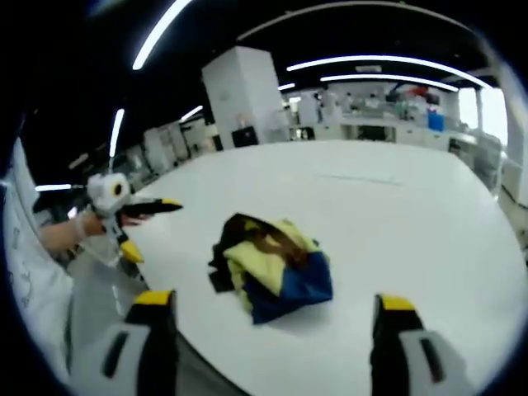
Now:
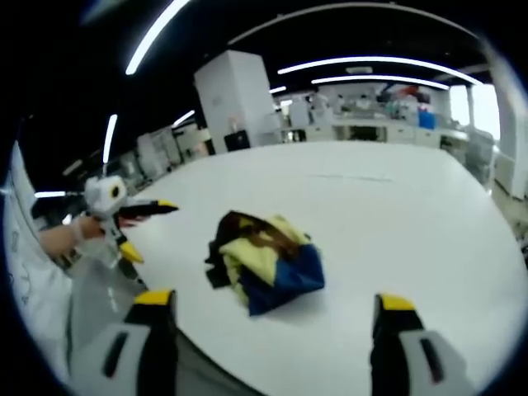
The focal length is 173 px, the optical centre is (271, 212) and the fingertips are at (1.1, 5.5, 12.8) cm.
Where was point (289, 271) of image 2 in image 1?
[296, 280]
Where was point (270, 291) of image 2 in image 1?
[275, 301]
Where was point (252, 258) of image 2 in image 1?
[258, 265]
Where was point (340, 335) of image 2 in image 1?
[345, 347]
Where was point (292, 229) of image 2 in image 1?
[300, 235]
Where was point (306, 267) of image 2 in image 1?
[314, 276]
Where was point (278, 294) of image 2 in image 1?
[283, 303]
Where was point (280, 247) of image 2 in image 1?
[287, 254]
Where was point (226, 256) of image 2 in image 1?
[230, 261]
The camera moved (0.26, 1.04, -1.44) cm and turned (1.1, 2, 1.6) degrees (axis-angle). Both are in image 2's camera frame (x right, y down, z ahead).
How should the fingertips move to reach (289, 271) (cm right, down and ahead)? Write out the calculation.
In image 1: (296, 280)
Lens distortion: too large to triangulate
Depth ≈ 20.8 cm
Right of the camera ≈ 2.3 cm
Down from the camera ≈ 7.4 cm
Offset = (right, down, depth) − fingertips = (2.3, 7.4, 20.8) − (1.1, 5.5, 12.8) = (1.2, 1.9, 8.0) cm
Between the fingers? no
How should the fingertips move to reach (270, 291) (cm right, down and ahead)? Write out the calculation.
In image 1: (275, 301)
Lens distortion: too large to triangulate
Depth ≈ 19.9 cm
Right of the camera ≈ -0.2 cm
Down from the camera ≈ 9.9 cm
Offset = (right, down, depth) − fingertips = (-0.2, 9.9, 19.9) − (1.1, 5.5, 12.8) = (-1.3, 4.4, 7.1) cm
Between the fingers? no
